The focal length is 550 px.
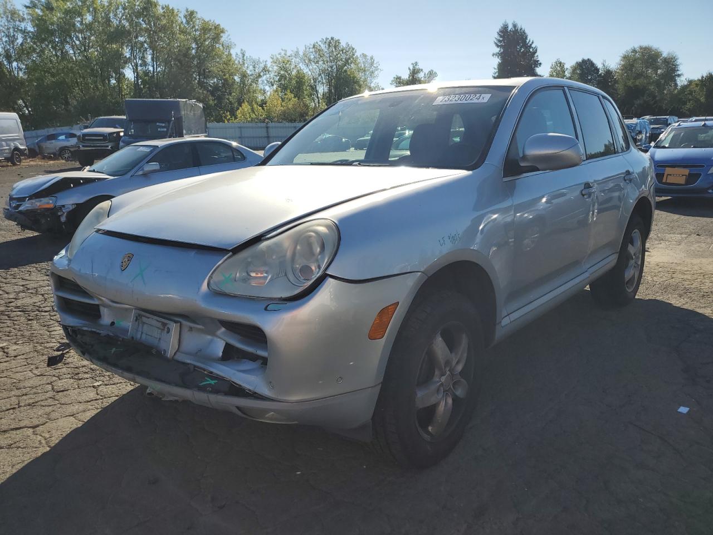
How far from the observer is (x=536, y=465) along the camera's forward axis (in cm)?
251

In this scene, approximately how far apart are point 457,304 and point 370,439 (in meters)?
0.70

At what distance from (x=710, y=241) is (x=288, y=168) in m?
6.59

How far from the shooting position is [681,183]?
1044 cm

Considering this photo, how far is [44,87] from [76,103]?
3.07 metres

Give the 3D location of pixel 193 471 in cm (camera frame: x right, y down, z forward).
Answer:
(-74, 93, 250)

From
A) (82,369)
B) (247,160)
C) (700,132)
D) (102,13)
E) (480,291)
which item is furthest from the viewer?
(102,13)

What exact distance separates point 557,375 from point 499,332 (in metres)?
0.87

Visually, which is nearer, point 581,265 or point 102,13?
point 581,265

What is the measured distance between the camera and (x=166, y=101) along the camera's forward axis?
57.5 ft

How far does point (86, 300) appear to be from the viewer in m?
2.48

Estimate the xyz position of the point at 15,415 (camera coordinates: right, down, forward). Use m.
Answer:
(-1.88, 0.82, 3.03)

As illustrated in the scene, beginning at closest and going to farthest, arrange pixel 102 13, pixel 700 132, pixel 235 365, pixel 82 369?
pixel 235 365, pixel 82 369, pixel 700 132, pixel 102 13

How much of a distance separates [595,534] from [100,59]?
2713 inches

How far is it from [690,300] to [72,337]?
4863 millimetres

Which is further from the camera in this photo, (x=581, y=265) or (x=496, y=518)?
(x=581, y=265)

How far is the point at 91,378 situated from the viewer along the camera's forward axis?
3.50 meters

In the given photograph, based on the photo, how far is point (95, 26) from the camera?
197 ft

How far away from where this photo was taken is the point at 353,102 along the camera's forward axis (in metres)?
3.87

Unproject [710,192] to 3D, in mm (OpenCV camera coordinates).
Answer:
(6564, -1389, 10172)

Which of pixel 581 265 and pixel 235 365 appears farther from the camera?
pixel 581 265

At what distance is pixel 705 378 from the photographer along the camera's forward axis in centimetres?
338

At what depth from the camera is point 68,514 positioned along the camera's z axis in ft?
7.25
